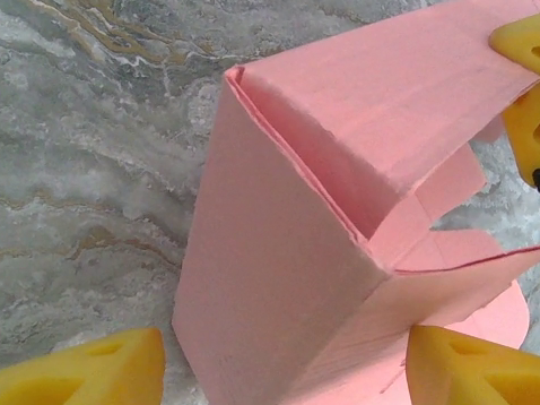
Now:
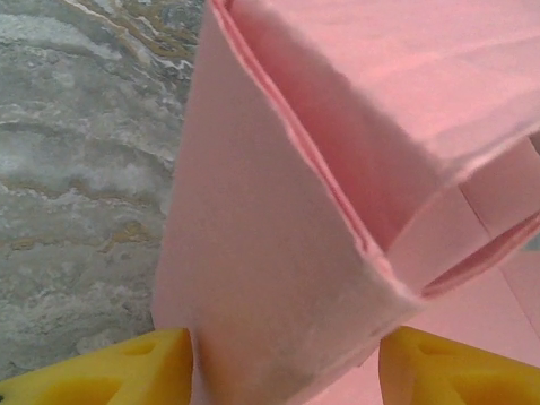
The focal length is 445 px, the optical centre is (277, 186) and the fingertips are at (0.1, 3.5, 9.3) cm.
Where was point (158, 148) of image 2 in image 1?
[118, 152]
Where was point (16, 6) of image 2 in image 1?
out of view
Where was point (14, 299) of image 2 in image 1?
out of view
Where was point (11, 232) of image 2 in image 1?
out of view
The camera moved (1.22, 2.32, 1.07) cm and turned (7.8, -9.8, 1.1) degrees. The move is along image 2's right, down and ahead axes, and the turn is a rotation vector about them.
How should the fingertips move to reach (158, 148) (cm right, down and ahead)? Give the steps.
Same point in image 1: (118, 152)
Lens distortion: small
Corrected for the turn = (118, 152) rotated by (-7.8, 9.8, -1.1) degrees = (200, 215)
Shift in y = 215 - 148 = 67 px
Pixels from centre = 215 - 186 = 29 px
Depth = (focal length * move down - pixels from centre * move ahead) / shift = (445 * 2.32 - 29 * 1.07) / 67 = (1032.4 - 31.03) / 67 = 1001.37 / 67 = 14.9 cm
Right of the camera = (x - centre x) * depth / focal length = (158 - 277) * 14.9 / 445 = -4.0 cm
Down from the camera = (y - centre y) * depth / focal length = (148 - 186) * 14.9 / 445 = -1.3 cm
From the fingertips = (right, down, depth) - fingertips = (-4.0, -1.3, 14.9) - (0.1, 3.5, 9.3) = (-4.1, -4.8, 5.6) cm
Would the fingertips close on that exact spot? no
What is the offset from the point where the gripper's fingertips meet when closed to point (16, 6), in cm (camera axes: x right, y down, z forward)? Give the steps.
Same point in image 1: out of view, so can't triangulate
Estimated depth: about 14.8 cm
Right of the camera: about -8.8 cm
Down from the camera: about -6.1 cm
From the fingertips = (right, down, depth) - fingertips = (-8.8, -6.1, 14.8) - (0.1, 3.5, 9.3) = (-8.9, -9.6, 5.5) cm
Would the fingertips close on that exact spot? no
